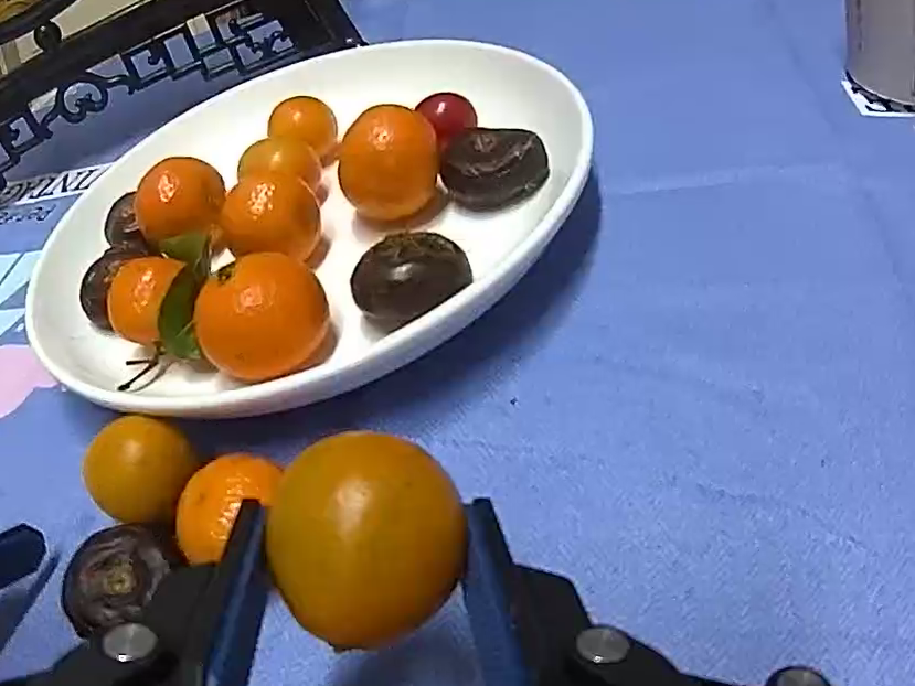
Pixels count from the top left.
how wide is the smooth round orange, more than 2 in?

Nope

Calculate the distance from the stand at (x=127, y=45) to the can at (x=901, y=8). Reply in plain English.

It's about 18.1 in.

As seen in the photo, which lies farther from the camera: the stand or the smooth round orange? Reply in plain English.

The stand, it's more distant.

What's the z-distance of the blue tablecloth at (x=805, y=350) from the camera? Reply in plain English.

Somewhere near 7.1 in.

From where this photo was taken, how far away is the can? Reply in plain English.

It's roughly 8.0 in from the lens.

